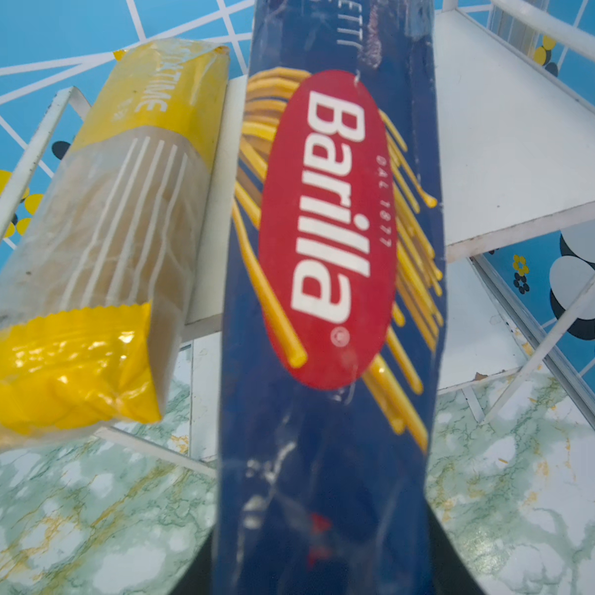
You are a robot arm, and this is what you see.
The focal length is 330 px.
<question>Tell me if the tool tip is pointed at the yellow Pastatime spaghetti pack at pixel 66,364 with no more than 5 cm of miss. Answer yes or no.</question>
<answer>No.</answer>
<question>What advance is still needed to bring the fingertips level with the Barilla spaghetti pack at pixel 334,75?</question>
<answer>Roughly 4.5 cm.</answer>
<question>Verify: TCP axis passes within 4 cm of the Barilla spaghetti pack at pixel 334,75. Answer yes or no.</question>
<answer>No.</answer>
<question>How far forward must the end effector still travel before its fingertips draw even with the yellow Pastatime spaghetti pack at pixel 66,364?</question>
<answer>Roughly 1.0 cm.</answer>
